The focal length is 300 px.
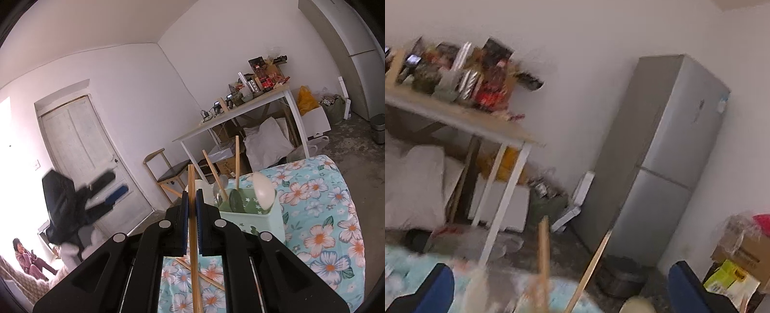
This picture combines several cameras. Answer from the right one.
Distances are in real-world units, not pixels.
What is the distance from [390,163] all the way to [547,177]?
4.182 feet

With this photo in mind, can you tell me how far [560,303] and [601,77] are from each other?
219.5 centimetres

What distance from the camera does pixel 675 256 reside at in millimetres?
2275

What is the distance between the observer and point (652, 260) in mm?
2310

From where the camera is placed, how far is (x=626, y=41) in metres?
2.49

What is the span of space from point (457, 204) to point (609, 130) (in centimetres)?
143.9

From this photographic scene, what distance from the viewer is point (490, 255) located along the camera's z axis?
3.883 feet

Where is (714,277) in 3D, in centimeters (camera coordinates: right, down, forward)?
(77.6, 65.4, 146.0)

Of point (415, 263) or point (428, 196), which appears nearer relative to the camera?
point (415, 263)

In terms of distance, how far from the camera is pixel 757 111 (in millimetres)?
2049

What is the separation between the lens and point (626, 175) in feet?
7.11

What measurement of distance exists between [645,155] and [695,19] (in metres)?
1.69

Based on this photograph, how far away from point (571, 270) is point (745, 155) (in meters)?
1.53

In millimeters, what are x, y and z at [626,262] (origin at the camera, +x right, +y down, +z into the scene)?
(313, 652, 1779)

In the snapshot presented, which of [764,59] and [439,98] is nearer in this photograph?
[439,98]

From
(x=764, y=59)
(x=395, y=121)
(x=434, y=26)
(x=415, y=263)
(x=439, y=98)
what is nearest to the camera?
(x=415, y=263)

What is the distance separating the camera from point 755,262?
1.39m

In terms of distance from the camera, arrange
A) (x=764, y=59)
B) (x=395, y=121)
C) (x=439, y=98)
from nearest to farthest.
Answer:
(x=439, y=98) → (x=395, y=121) → (x=764, y=59)

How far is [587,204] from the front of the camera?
8.056 ft

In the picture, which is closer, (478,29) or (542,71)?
(478,29)

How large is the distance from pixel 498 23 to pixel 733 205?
2.21 m

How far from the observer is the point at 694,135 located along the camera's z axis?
2.17 meters

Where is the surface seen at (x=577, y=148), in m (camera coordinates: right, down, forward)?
(-0.002, -0.062, 2.513)
